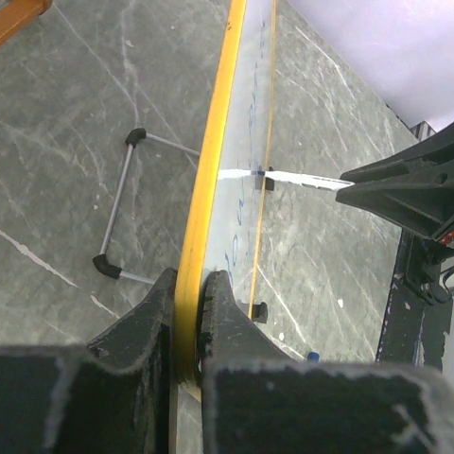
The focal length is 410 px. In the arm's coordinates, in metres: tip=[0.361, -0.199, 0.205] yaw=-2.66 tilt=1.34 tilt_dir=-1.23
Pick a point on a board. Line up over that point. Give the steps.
Board: at (217, 226)
Where the gripper would land: (69, 344)
Offset right in the picture ≈ -0.005 m, after correcting for the viewing angle (in raw pixels, the point is right of the landing spot)
Offset up in the picture ≈ 0.010 m
Picture right, in the arm's axes = (cos(yaw), sin(yaw)) = (cos(-2.66), sin(-2.66)) = (-0.886, -0.463)
Picture up, in the arm's axes = (-sin(yaw), cos(yaw)) = (0.463, -0.886)
Move = offset right × picture right + offset up × picture up = -0.005 × (-0.886, -0.463) + 0.010 × (0.463, -0.886) = (0.009, -0.007) m
Goal = tip + move = (0.361, -0.199) + (0.009, -0.007) = (0.370, -0.206) m
Length of the move = √(0.009² + (-0.007)²) = 0.011 m
Lined up before the move (within 0.02 m)? 0.011 < 0.02, so yes
